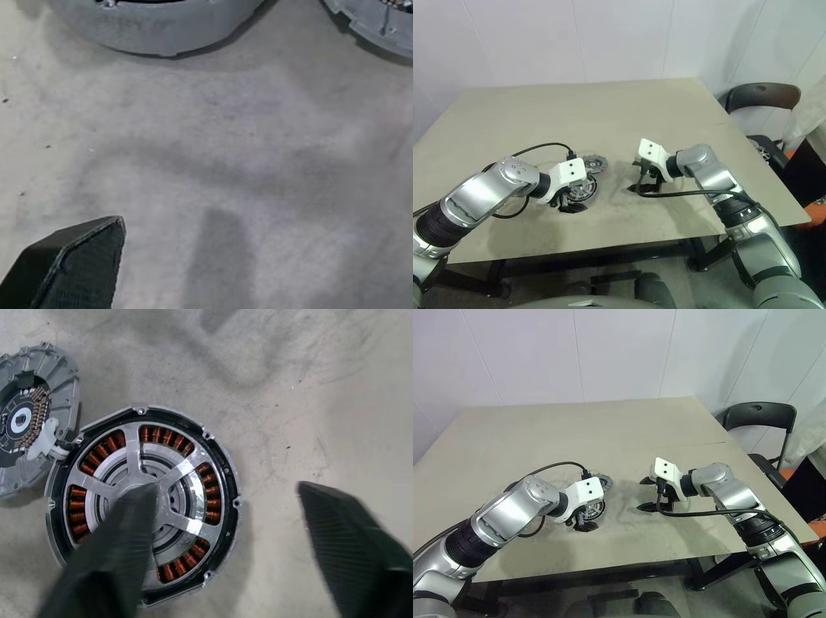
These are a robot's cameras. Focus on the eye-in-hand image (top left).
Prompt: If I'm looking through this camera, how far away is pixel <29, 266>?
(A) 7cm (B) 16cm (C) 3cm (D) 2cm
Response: A

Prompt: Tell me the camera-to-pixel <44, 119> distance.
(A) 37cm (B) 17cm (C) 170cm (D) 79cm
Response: B

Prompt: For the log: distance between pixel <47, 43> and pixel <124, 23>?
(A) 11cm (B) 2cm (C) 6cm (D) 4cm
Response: D

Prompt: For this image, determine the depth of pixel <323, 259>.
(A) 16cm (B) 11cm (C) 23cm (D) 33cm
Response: A

